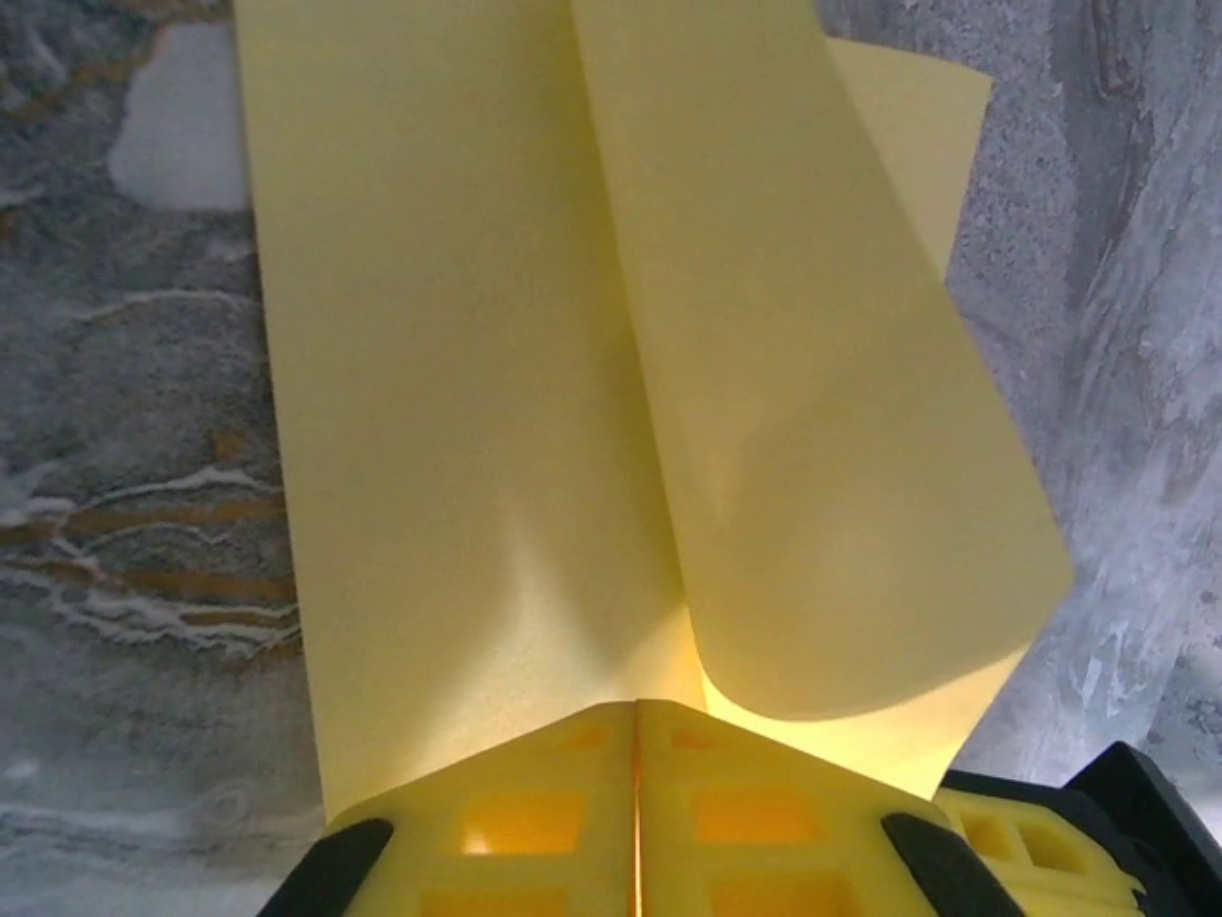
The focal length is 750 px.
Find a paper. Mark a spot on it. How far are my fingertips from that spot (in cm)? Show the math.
Where the fingertips would meet: pixel (630, 741), depth ≈ 9.3 cm
Paper: pixel (489, 587), depth ≈ 7.7 cm
Ahead = object depth − fingertip depth = 7.7 − 9.3 = -1.6 cm
Right of the fingertips ≈ -1.5 cm
Down from the fingertips ≈ -2.2 cm
Total distance = √(ahead² + right² + down²) = √((-1.6)² + (-1.5)² + (-2.2)²) = 3.1 cm
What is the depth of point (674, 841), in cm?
6.0
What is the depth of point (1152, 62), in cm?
16.9
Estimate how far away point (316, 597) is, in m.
0.067
